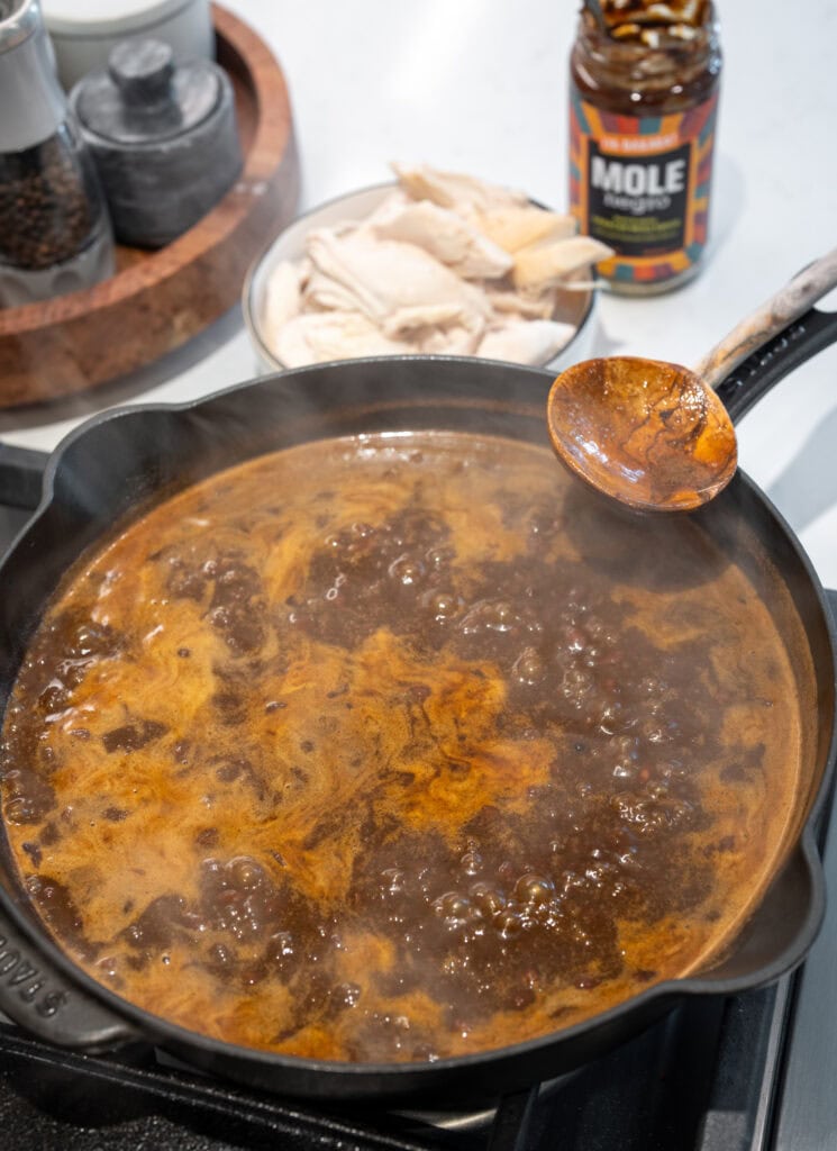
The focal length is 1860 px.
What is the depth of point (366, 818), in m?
0.651
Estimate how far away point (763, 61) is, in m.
0.989
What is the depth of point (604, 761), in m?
0.655
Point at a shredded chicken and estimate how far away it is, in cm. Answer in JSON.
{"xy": [430, 279], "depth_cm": 81.0}
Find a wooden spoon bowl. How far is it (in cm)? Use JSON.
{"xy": [642, 432], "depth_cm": 70.8}
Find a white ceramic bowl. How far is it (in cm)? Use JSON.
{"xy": [358, 210], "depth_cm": 86.7}
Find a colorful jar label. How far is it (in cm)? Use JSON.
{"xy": [642, 188], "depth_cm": 83.8}
